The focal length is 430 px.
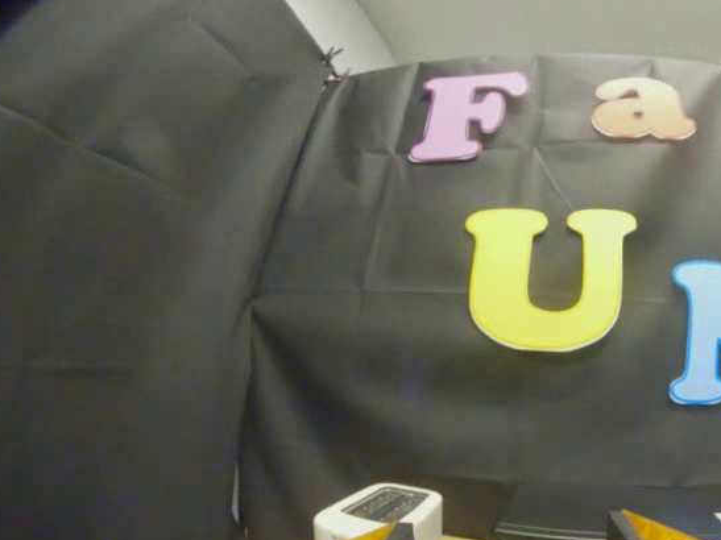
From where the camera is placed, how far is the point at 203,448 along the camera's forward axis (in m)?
0.77

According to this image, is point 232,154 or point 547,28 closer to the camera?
point 232,154

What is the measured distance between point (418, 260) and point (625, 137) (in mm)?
603

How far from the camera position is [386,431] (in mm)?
805

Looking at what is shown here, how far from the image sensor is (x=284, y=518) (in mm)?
839

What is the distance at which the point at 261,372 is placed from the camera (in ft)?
3.09

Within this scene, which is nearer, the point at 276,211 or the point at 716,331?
the point at 716,331

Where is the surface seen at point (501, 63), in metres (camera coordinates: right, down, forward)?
(0.364, -0.742, 1.116)

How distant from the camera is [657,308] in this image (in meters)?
0.64

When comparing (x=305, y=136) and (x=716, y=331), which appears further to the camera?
(x=305, y=136)

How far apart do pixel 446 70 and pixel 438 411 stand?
1124mm

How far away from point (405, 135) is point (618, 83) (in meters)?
0.60

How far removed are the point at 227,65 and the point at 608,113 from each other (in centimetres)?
100.7

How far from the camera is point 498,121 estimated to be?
3.293 ft

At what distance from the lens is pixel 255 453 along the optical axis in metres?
0.90

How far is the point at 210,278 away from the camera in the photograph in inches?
34.86

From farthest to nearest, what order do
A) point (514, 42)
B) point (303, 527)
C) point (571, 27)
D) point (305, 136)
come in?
point (514, 42) > point (571, 27) > point (305, 136) > point (303, 527)

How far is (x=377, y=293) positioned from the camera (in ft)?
3.04

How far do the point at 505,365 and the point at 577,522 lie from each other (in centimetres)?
39.5

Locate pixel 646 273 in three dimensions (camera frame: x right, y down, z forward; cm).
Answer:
(54.4, -1.0, 68.0)

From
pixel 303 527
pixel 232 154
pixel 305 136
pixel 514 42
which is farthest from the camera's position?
pixel 514 42

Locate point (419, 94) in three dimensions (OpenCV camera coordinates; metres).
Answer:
(0.133, -0.601, 1.164)

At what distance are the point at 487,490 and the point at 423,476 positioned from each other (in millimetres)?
134
